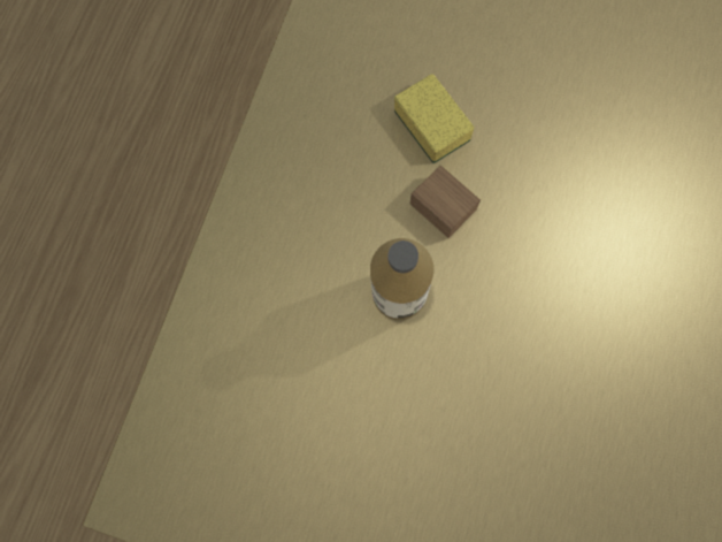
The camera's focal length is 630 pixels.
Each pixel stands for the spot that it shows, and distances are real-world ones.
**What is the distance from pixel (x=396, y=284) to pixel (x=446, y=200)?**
18.0 cm

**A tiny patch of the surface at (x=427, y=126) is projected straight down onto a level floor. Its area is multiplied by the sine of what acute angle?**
89°

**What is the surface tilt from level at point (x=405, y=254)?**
0°

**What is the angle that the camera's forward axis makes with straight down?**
14°

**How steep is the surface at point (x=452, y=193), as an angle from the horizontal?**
0°

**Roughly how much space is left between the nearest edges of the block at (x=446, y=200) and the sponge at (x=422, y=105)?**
1.8 cm

